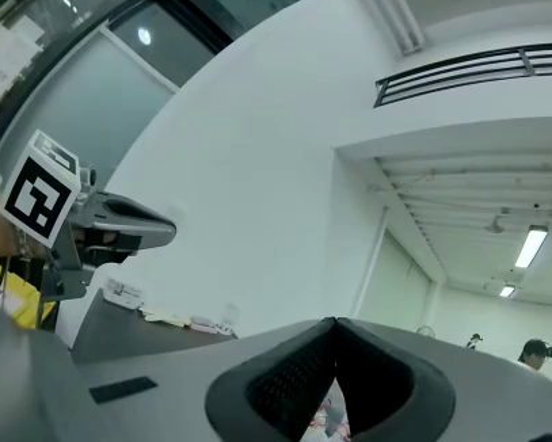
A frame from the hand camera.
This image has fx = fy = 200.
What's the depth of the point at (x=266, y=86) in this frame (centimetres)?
~134.1 cm
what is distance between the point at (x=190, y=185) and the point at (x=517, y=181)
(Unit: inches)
~101.6 in
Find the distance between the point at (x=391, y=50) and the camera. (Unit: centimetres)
~228.6 cm
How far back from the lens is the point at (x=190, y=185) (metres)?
~1.170 m
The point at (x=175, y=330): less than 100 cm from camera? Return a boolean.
true
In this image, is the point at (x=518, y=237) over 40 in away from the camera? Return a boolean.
true
